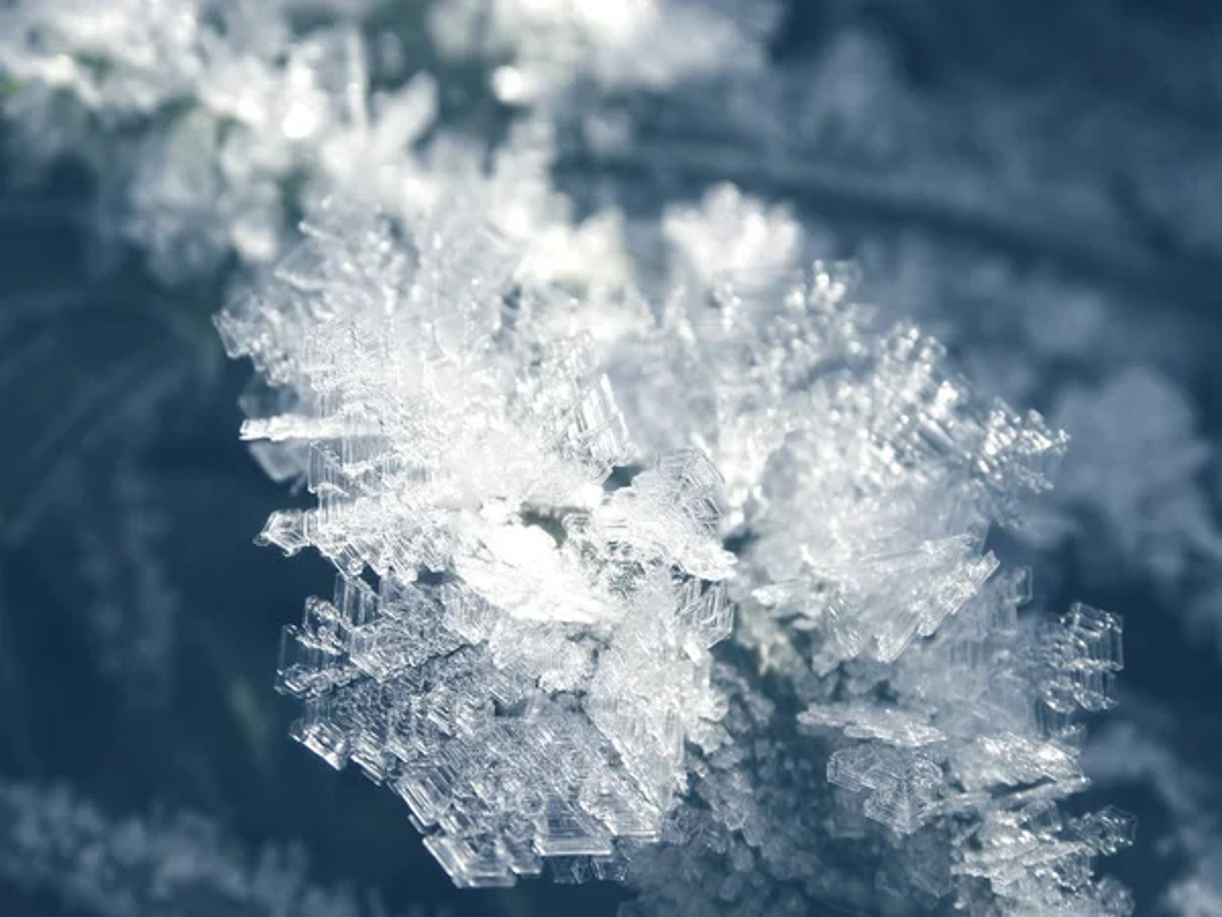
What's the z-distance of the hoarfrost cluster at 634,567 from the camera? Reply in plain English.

Looking through the camera, the hoarfrost cluster at 634,567 is about 3.6 cm away.

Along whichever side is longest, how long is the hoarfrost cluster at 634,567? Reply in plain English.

Along its longest axis, the hoarfrost cluster at 634,567 measures 2.1 cm.

